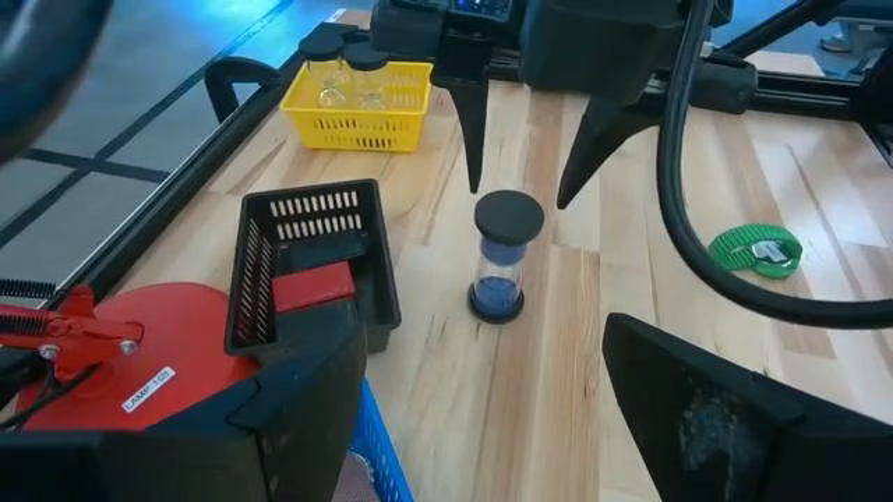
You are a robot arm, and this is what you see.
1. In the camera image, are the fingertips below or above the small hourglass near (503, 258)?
Below
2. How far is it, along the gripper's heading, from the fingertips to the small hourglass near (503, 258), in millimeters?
191 mm
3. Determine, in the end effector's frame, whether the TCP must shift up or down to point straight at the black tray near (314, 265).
Down
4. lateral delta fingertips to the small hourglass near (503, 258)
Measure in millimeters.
25 mm right
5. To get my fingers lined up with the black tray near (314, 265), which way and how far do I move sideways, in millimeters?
124 mm left
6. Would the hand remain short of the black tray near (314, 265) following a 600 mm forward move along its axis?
Nope
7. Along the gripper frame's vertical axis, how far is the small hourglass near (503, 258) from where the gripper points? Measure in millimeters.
51 mm down
